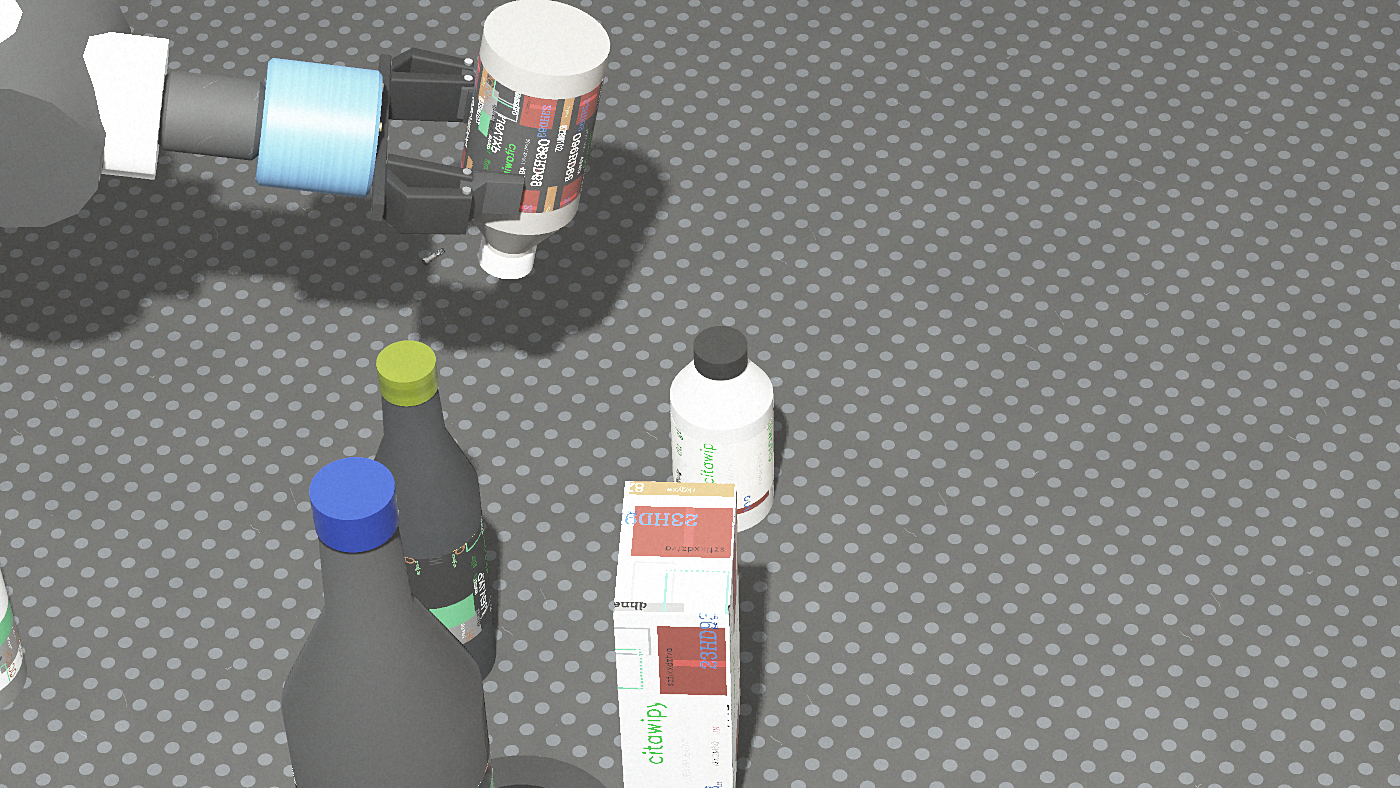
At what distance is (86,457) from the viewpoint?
1864 mm

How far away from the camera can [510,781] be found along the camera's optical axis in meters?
1.630

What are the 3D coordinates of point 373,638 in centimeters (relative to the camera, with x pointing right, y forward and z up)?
(-11.8, 114.3, -8.8)

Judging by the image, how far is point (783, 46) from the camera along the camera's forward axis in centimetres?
211.6

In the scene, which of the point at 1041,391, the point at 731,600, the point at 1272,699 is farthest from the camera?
the point at 1041,391

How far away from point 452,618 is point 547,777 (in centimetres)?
11.0

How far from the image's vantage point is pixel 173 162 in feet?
6.714

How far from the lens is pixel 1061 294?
1.944 metres

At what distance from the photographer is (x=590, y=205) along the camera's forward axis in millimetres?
2009

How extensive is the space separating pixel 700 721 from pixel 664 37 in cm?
66.0

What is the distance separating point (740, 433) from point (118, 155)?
0.379 meters

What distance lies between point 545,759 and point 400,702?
49.2 cm

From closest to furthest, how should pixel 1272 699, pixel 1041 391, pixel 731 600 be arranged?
1. pixel 731 600
2. pixel 1272 699
3. pixel 1041 391

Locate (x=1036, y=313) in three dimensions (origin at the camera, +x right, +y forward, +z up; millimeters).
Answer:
(206, 1932, 49)

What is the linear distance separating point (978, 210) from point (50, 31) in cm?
65.0

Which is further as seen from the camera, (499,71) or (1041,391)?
(1041,391)

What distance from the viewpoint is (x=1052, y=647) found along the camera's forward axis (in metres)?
1.748

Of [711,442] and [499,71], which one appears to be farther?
[711,442]

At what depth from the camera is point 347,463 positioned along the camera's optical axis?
1117mm

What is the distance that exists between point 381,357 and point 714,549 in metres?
0.194

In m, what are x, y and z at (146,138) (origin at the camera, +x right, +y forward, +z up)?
(-0.281, 1.603, 0.130)

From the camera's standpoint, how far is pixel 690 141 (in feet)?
6.727

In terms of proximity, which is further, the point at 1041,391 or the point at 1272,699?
the point at 1041,391
